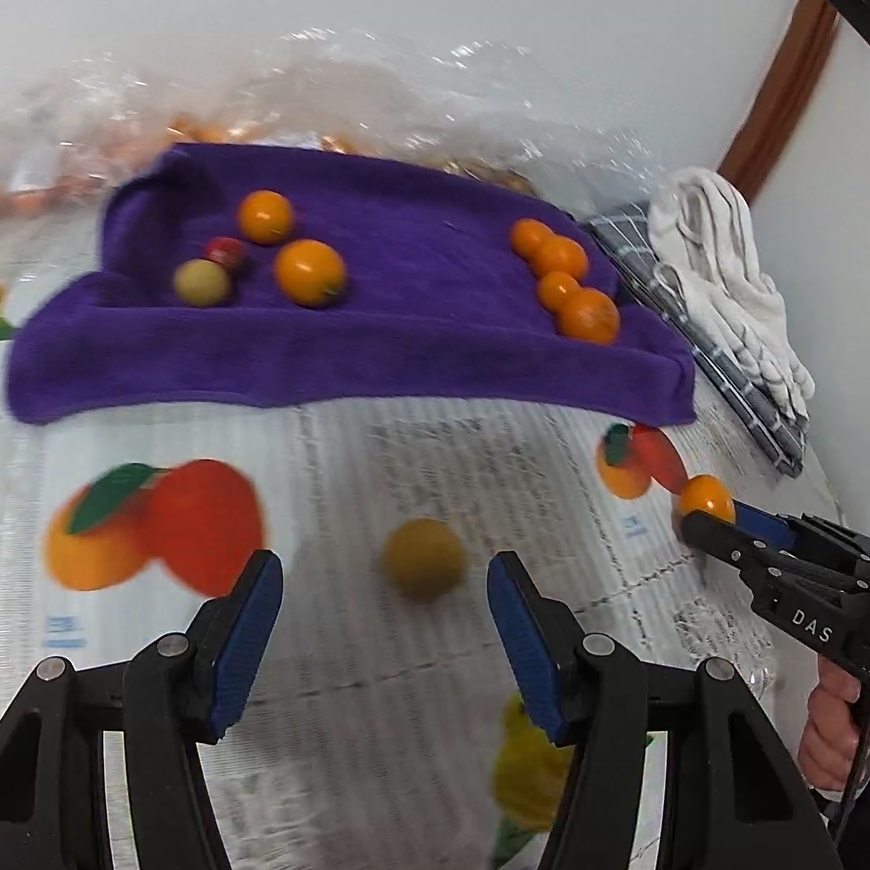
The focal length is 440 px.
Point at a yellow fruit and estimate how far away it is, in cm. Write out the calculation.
Location: (425, 562)
Edge pixels: (399, 528), (450, 589)
Apparent size = sqrt((450 - 399)^2 + (589 - 528)^2) = 80 px
Actual size ≈ 2.9 cm
Depth = focal length * actual size / apparent size = 440 * 2.9 / 80 = 15.9 cm
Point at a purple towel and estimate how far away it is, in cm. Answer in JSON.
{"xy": [433, 346], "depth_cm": 17.8}
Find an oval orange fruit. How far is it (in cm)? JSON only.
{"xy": [588, 314], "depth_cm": 23.3}
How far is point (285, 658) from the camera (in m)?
0.123
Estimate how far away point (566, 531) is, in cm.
17.9
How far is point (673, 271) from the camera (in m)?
0.316
